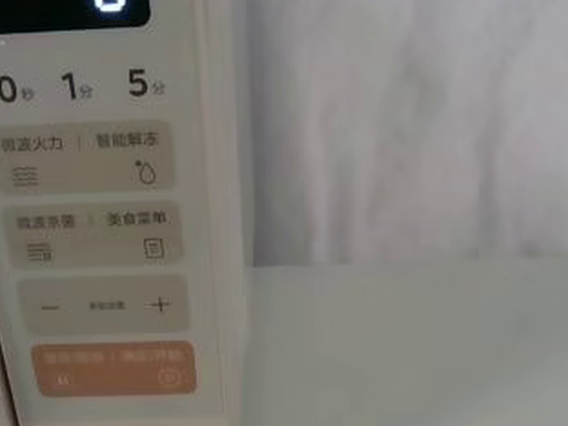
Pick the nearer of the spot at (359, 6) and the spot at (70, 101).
the spot at (70, 101)

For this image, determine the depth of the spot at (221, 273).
24.4 centimetres

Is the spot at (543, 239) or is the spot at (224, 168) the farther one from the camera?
the spot at (543, 239)

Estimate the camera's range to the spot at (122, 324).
24.5 centimetres

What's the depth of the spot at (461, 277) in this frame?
50.7 centimetres

